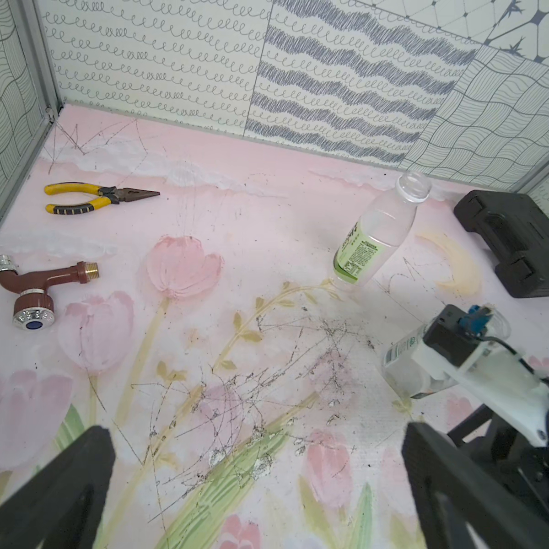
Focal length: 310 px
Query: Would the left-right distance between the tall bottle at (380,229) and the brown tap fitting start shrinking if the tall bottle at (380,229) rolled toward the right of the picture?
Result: no
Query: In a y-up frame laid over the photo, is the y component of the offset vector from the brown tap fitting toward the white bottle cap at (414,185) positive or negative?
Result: positive
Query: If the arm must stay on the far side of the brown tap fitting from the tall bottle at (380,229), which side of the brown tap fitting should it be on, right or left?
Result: left
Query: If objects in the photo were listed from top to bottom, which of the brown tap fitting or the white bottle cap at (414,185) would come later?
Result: the brown tap fitting
